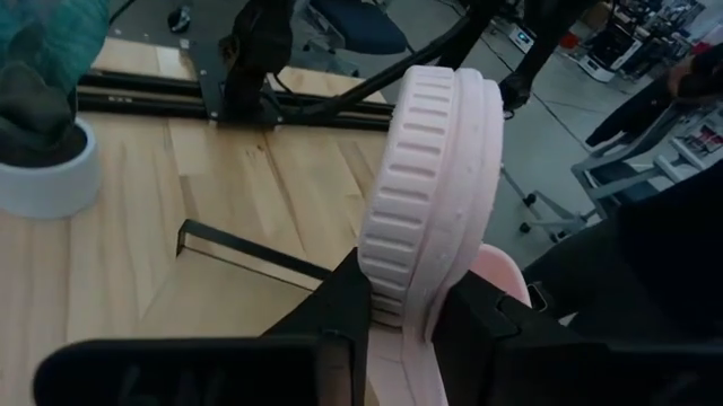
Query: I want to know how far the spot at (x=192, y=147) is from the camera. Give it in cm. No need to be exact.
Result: Roughly 54cm from the viewpoint.
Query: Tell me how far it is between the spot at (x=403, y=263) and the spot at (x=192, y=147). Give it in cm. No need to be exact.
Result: Estimated: 54cm.
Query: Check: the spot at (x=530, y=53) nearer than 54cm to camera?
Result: No
